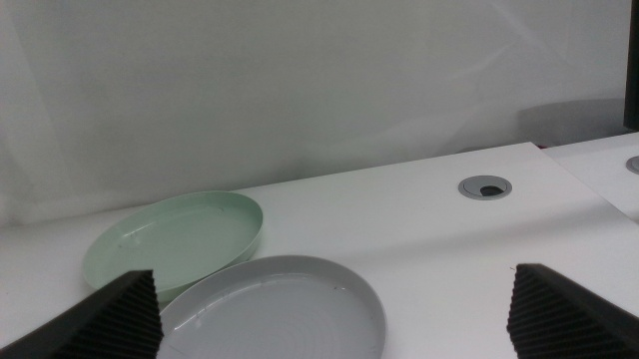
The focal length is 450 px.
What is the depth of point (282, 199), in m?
0.561
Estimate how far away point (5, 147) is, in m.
0.557
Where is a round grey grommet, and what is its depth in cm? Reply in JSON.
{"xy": [480, 187], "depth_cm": 52.4}
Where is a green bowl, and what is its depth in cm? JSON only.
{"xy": [192, 234], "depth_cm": 52.0}
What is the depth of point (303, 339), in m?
0.343
